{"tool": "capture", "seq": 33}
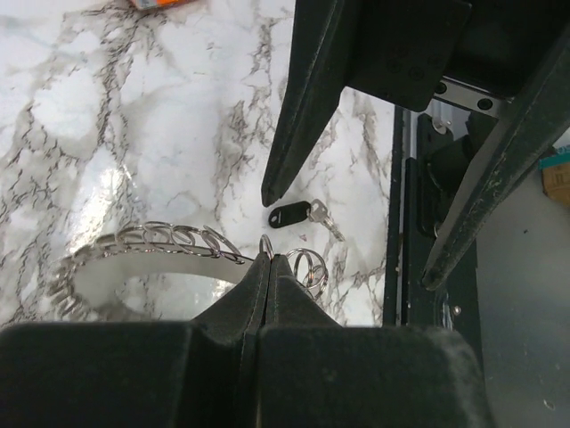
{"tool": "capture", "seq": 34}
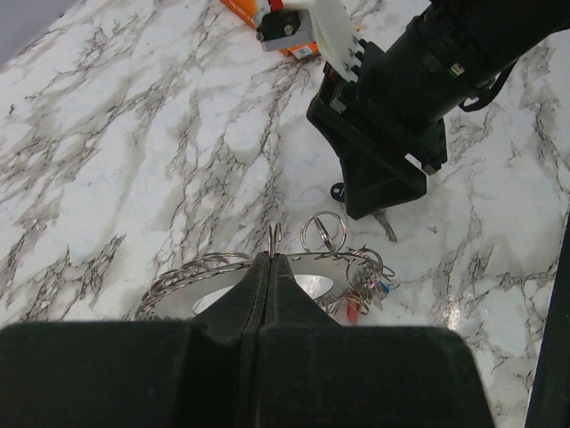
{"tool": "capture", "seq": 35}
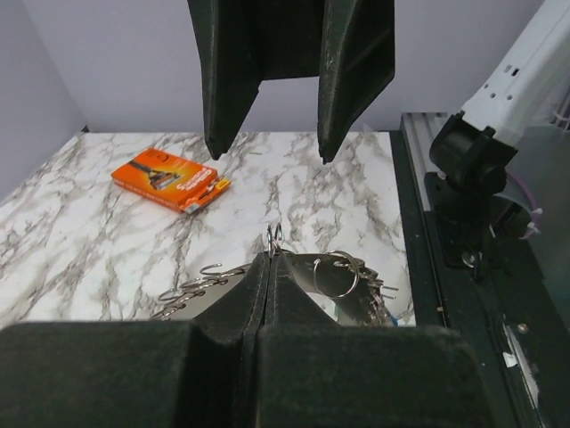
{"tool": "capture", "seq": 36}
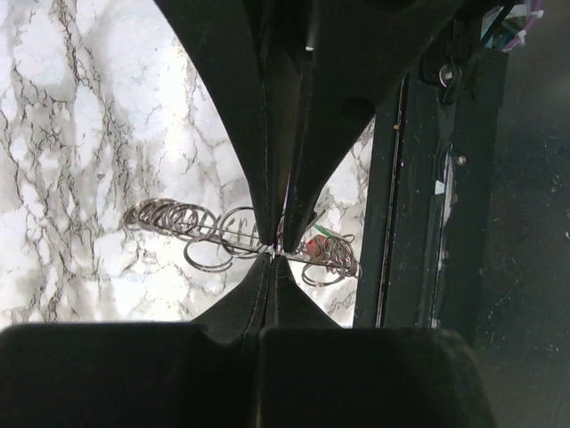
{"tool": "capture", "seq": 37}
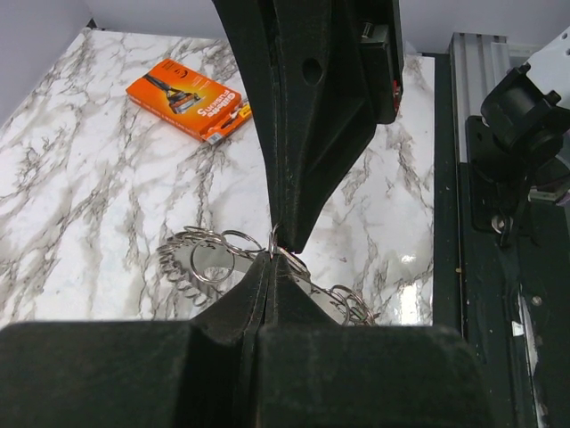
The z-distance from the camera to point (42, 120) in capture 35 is 28.5 inches.
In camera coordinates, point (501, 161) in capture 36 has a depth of 16.8 inches.
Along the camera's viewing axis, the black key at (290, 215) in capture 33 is 13.1 inches out.
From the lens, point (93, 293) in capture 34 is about 12.7 inches away.
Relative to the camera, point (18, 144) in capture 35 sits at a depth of 26.5 inches.
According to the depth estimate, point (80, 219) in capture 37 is 19.2 inches from the camera.
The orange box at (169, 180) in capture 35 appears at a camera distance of 23.8 inches.
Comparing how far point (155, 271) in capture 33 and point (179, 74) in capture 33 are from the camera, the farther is point (179, 74) in capture 33.
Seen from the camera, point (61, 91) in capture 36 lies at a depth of 12.6 inches.
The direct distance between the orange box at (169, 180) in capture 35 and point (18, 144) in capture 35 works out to 13.3 inches.
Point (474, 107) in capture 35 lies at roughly 16.1 inches from the camera.
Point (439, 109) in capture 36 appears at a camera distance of 16.0 inches.
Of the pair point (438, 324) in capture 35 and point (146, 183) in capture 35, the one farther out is point (146, 183) in capture 35.
